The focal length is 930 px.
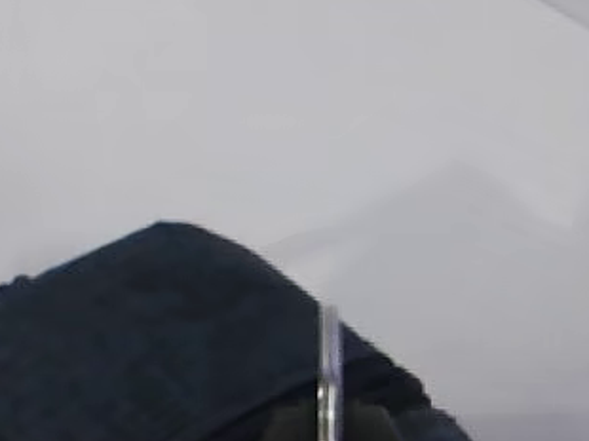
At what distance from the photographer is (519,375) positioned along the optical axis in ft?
1.141

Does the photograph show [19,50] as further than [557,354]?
Yes

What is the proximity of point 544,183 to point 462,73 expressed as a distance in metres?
0.070

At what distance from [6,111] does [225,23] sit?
0.363ft

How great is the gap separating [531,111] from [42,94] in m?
0.224

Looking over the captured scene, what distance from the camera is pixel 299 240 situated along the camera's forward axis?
15.36 inches

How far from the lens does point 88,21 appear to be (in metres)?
0.467

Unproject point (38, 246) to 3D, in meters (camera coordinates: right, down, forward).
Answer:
(-0.107, 0.011, 0.397)

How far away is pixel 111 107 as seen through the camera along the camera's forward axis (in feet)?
1.432

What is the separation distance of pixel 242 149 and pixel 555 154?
0.137 meters

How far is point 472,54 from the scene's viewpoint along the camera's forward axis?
43.7 cm

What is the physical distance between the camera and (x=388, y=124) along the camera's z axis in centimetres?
41.9

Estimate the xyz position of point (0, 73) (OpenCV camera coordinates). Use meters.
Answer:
(-0.138, -0.069, 0.452)

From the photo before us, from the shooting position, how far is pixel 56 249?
39.5 centimetres

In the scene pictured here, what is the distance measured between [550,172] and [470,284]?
0.066 meters

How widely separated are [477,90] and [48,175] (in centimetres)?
19.6

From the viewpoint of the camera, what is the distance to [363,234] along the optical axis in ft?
1.276

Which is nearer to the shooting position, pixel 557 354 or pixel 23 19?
pixel 557 354

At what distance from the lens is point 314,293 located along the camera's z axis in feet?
1.231

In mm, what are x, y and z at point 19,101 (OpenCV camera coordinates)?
(-126, -54, 441)
